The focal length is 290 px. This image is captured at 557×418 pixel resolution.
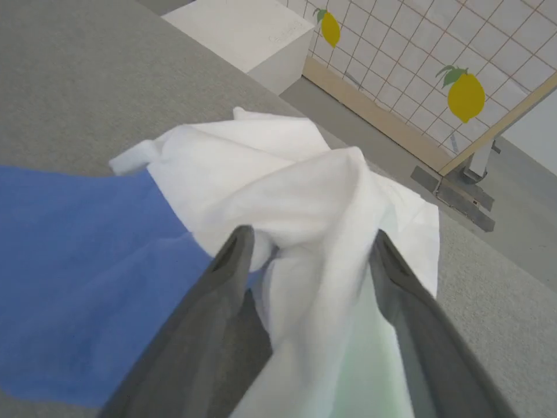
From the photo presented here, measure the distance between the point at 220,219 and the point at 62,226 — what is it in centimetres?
8.1

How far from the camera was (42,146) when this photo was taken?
0.18 metres

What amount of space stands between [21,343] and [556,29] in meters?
0.72

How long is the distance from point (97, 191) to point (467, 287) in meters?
0.25

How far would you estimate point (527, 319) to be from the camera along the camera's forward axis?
202mm

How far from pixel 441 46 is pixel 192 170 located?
59.4cm

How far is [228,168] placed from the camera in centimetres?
17.6

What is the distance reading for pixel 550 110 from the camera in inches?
23.85

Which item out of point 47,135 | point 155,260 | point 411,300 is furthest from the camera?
point 47,135

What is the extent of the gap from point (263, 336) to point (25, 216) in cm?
14.0

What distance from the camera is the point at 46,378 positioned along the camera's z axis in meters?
0.12

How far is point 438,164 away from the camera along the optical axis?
71.7cm

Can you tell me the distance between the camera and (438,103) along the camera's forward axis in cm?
61.0

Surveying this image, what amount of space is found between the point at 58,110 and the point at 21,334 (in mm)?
141

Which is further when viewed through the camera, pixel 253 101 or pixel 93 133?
pixel 253 101

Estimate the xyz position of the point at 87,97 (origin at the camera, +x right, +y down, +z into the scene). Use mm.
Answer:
(-133, -78, 204)

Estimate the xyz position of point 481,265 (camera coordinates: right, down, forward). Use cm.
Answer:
(16.4, 4.6, 21.8)

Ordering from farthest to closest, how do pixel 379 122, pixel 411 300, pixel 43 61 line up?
pixel 379 122 > pixel 43 61 > pixel 411 300

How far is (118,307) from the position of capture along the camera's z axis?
5.58 inches

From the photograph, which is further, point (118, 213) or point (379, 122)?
point (379, 122)

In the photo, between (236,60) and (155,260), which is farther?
(236,60)

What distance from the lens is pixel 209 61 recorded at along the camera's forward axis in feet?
0.84

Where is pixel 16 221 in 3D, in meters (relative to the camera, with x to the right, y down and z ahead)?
(-0.135, 0.006, 0.151)
